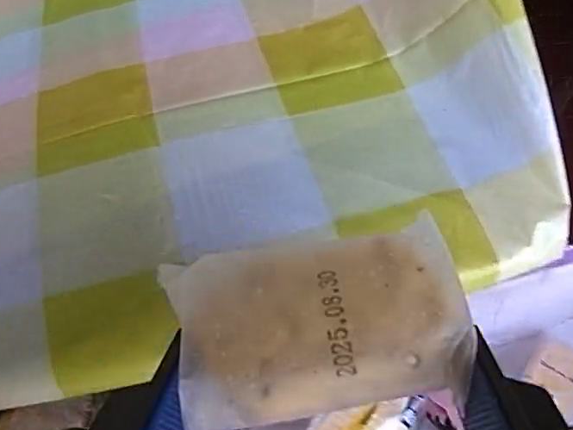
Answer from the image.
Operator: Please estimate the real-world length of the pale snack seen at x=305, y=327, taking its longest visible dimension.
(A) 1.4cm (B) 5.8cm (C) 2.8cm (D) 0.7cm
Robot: B
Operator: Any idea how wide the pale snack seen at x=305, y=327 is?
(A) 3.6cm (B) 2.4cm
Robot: A
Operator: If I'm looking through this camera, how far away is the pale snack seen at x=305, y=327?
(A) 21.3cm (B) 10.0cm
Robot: B
